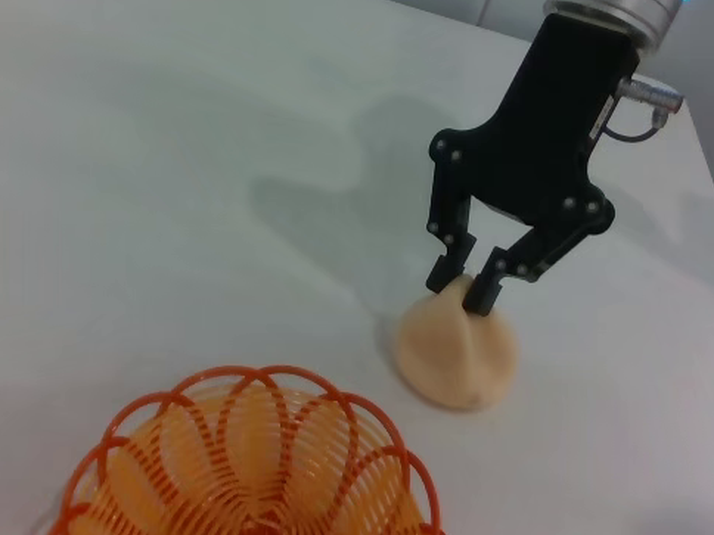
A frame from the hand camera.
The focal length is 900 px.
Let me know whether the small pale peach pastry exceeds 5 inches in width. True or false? false
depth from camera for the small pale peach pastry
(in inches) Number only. 17.3
